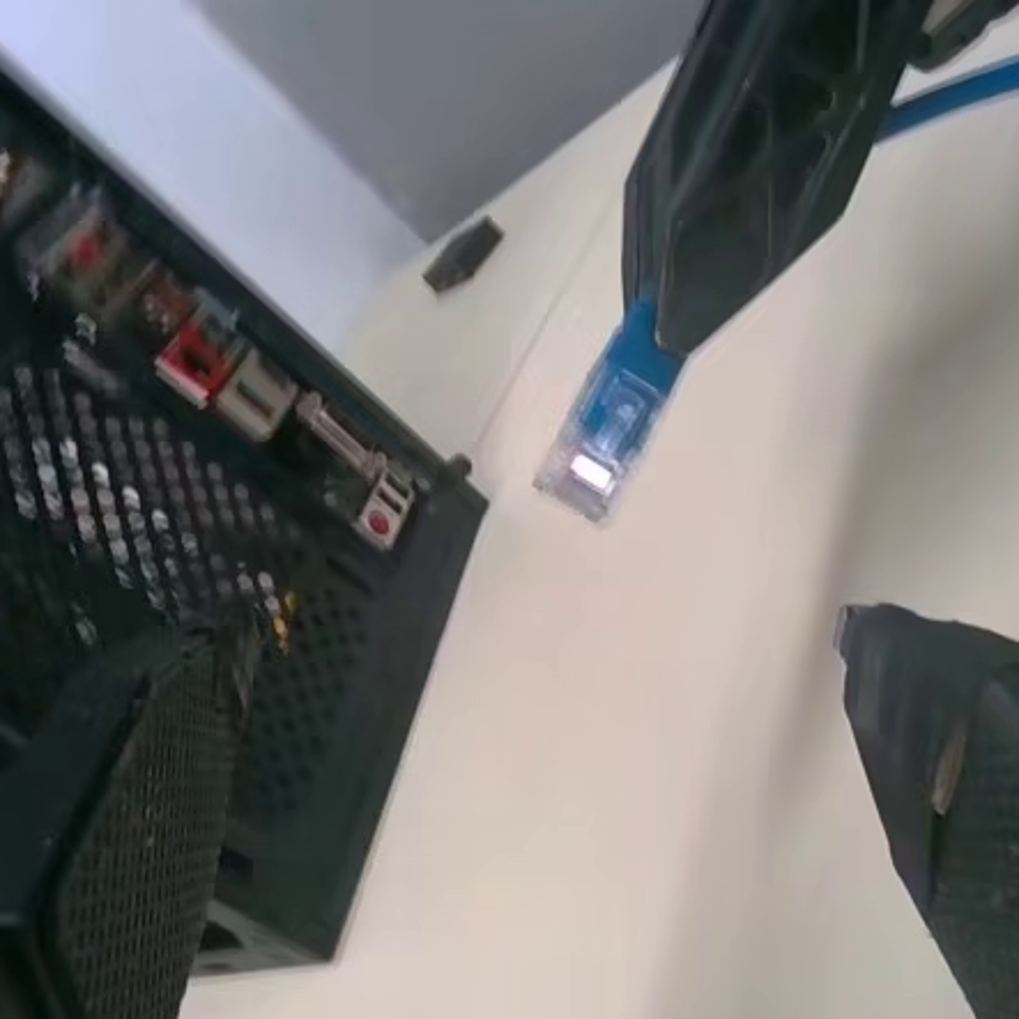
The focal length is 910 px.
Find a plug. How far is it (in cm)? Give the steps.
Pixel: (601, 435)
Opposite edges: (567, 501), (652, 341)
Span in pixels = √((652 - 567)² + (501 - 341)²) = 181 px
Real span ≈ 2.6 cm
Depth = focal length × real span / span in pixels = 910 × 2.6 / 181 = 13.1 cm
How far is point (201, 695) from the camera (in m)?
0.085
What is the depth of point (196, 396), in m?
0.280
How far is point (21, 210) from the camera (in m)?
0.255
